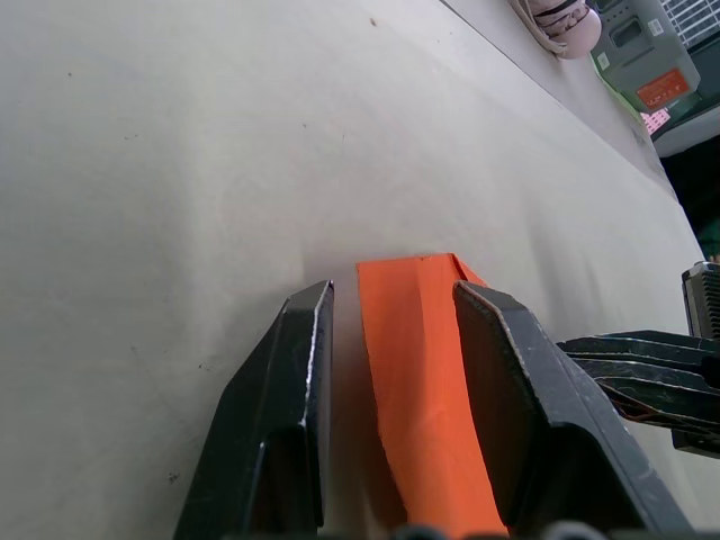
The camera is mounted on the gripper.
<question>Going by depth from the camera, is the spot at 240,181 the nearer one relative to the spot at 437,117?</question>
<answer>yes</answer>
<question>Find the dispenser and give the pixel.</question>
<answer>I'd need a view that shows the dispenser, and this one doesn't.</answer>
<question>Where in the image can you see the paper?</question>
<answer>423,383</answer>
